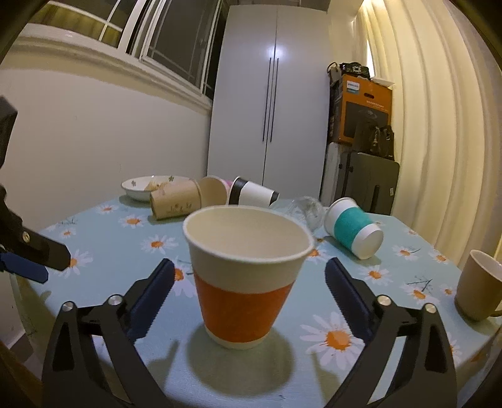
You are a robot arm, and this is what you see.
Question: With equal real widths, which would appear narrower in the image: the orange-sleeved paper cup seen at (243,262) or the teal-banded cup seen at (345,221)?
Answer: The teal-banded cup

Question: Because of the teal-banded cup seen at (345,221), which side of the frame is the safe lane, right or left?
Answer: Left

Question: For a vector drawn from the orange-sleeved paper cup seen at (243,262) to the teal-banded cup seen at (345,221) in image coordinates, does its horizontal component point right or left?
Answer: Right

